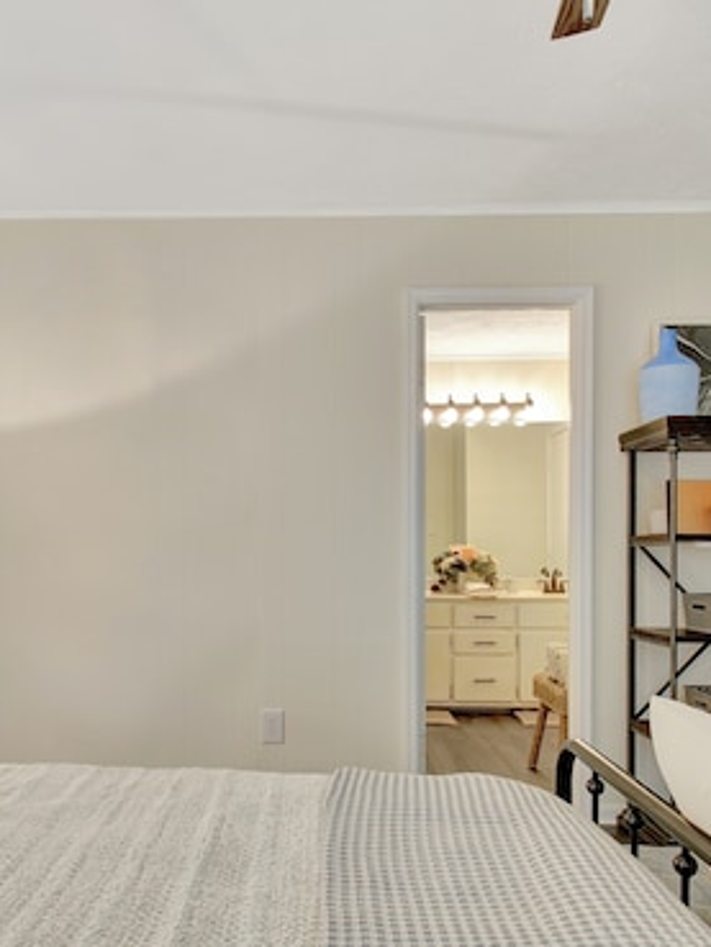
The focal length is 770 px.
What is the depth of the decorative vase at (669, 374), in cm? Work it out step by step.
Opposite edges: (668, 326), (668, 416)
Physical size ≈ 33.5 cm
Size in the image = 416 - 326 = 90 px
Depth = focal length * physical size / size in the image = 770 * 33.5 / 90 = 286.6 cm
